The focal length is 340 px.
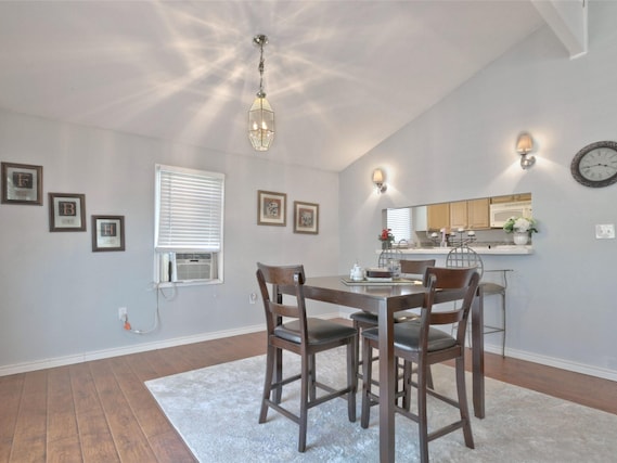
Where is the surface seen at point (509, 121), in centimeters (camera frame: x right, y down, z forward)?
(204, -112, 351)

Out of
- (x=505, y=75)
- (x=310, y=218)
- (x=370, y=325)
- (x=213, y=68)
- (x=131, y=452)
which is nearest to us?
(x=131, y=452)

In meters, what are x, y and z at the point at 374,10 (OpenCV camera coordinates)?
(0.52, -1.73, 2.68)

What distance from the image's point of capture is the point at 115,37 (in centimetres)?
243

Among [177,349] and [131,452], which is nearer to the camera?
[131,452]

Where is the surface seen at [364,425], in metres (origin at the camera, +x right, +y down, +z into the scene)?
(0.34, 1.16, 2.04)

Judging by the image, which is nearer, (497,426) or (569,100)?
(497,426)

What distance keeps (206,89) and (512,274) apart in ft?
11.5

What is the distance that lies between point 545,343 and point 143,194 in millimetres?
4232

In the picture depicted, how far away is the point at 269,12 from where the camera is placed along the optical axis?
250 centimetres

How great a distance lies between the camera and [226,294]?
4.15m

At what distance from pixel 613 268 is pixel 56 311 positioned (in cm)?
486

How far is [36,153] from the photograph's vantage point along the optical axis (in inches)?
118

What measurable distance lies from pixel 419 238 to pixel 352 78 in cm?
289

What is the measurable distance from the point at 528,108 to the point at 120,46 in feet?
12.0

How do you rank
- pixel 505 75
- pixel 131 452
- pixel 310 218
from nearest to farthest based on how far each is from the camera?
1. pixel 131 452
2. pixel 505 75
3. pixel 310 218

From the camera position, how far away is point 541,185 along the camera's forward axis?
3284 mm

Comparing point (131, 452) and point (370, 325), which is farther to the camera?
point (370, 325)

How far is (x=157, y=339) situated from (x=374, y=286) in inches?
107

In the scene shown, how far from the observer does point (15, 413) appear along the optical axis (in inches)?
86.8

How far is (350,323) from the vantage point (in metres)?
4.69

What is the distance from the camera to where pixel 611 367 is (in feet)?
9.42

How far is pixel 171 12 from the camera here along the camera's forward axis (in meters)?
2.35
